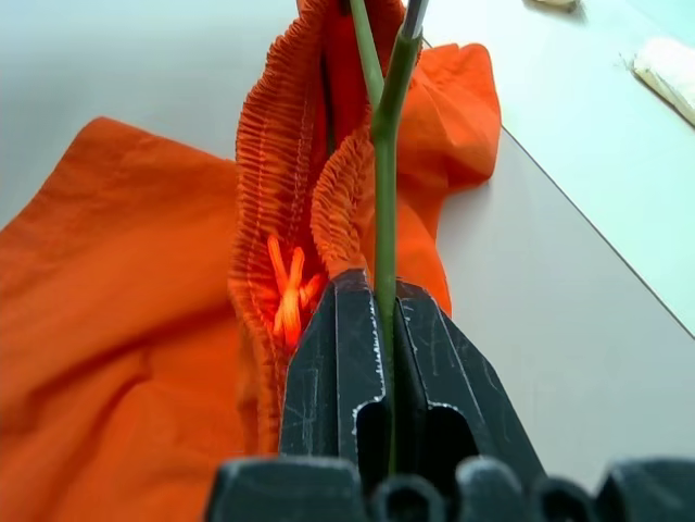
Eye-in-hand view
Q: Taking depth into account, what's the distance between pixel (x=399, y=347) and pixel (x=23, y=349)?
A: 182 mm
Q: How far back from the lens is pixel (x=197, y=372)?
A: 196 mm
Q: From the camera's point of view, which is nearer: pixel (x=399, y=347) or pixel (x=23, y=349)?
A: pixel (x=399, y=347)
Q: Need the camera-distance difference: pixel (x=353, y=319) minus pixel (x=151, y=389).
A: -115 mm
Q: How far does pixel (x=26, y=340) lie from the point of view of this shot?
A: 181 mm
